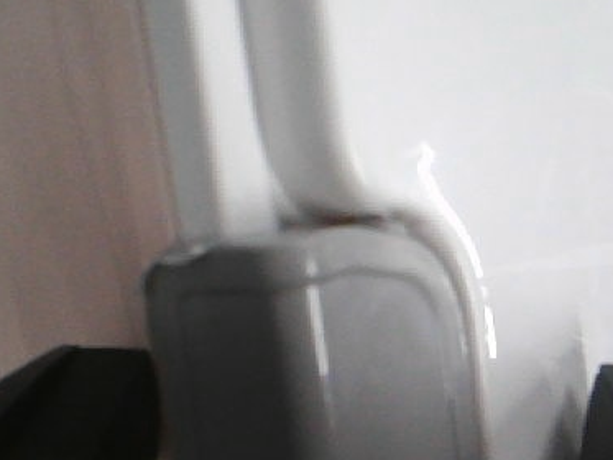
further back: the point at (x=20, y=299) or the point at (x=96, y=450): the point at (x=20, y=299)
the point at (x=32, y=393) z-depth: 93 mm
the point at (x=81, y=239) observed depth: 105 mm
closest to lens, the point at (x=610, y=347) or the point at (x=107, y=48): the point at (x=107, y=48)
